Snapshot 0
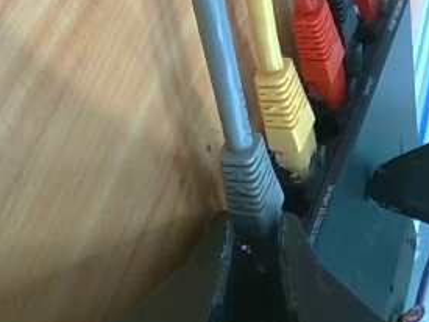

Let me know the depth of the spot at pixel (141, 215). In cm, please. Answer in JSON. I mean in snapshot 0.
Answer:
{"value_cm": 12.7}
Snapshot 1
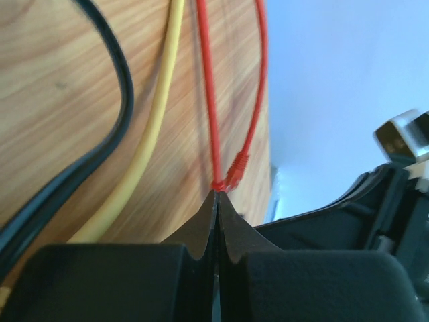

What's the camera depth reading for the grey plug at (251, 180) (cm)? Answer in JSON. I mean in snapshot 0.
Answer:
{"value_cm": 13.3}
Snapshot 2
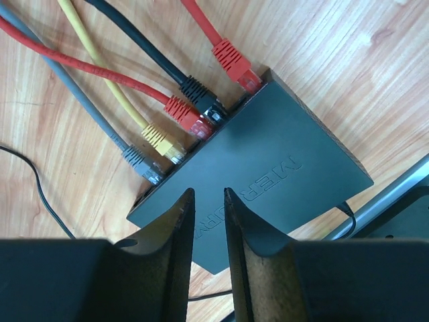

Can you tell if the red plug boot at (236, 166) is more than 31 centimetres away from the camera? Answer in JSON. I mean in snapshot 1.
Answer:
{"value": false}
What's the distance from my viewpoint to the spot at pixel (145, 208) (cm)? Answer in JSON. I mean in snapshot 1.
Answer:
{"value_cm": 12.4}
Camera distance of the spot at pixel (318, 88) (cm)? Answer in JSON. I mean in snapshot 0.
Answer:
{"value_cm": 17.9}
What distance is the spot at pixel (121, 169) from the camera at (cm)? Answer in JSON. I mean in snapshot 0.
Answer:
{"value_cm": 11.9}
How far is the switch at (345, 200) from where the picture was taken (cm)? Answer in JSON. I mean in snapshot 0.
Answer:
{"value_cm": 17.3}
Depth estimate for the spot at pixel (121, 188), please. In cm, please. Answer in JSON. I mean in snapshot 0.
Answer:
{"value_cm": 12.0}
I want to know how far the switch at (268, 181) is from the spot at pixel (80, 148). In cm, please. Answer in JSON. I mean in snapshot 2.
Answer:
{"value_cm": 15.2}
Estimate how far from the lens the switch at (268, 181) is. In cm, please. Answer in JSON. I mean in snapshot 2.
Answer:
{"value_cm": 17.6}
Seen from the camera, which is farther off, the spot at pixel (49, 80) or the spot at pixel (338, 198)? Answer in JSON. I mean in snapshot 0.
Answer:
{"value": "spot at pixel (338, 198)"}
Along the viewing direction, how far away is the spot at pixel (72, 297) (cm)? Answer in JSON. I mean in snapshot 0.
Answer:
{"value_cm": 11.1}
